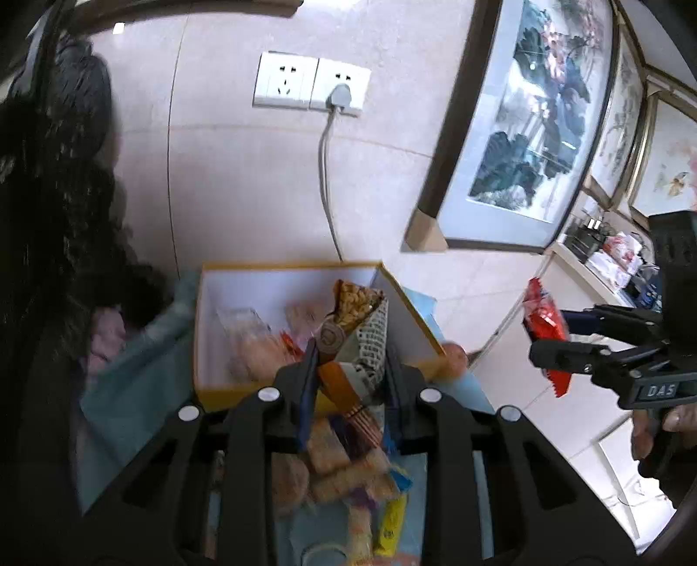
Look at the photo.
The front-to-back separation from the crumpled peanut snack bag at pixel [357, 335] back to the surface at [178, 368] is 22.3 cm.
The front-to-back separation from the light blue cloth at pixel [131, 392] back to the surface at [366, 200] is 21.7 cm.
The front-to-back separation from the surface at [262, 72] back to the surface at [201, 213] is 10.8 cm.
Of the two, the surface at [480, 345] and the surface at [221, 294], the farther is the surface at [480, 345].
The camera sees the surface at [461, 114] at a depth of 38.8 cm.
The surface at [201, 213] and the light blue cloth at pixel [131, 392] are 30.9 cm apart.
